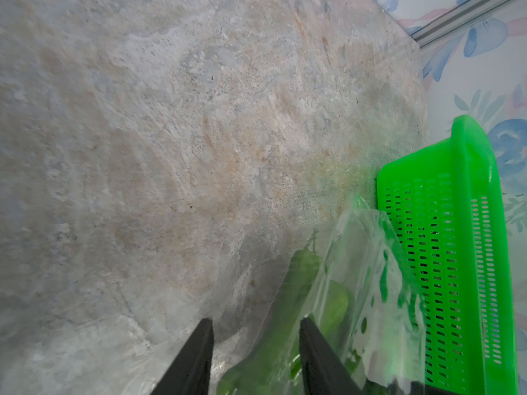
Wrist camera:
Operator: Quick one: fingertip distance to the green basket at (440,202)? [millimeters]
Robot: about 238 millimeters
